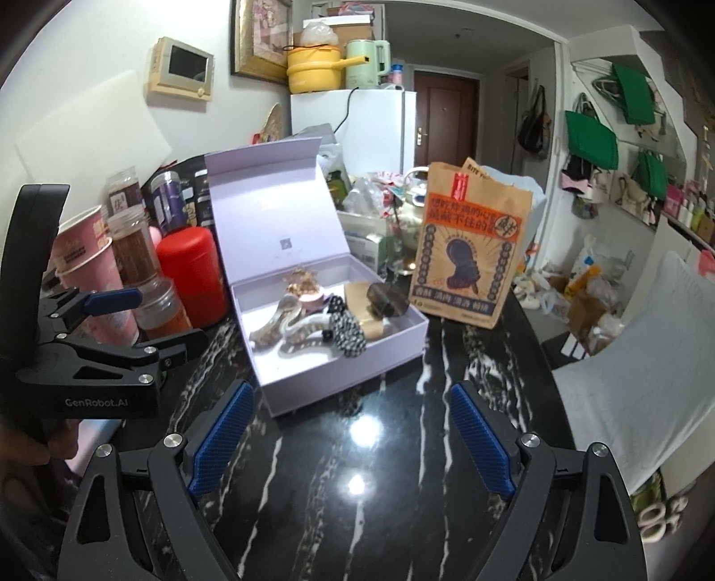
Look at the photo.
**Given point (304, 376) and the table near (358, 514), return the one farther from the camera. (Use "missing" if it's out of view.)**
Point (304, 376), I'd say.

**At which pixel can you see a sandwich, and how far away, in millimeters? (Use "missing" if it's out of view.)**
missing

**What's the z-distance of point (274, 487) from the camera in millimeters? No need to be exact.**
Somewhere near 226 millimetres.

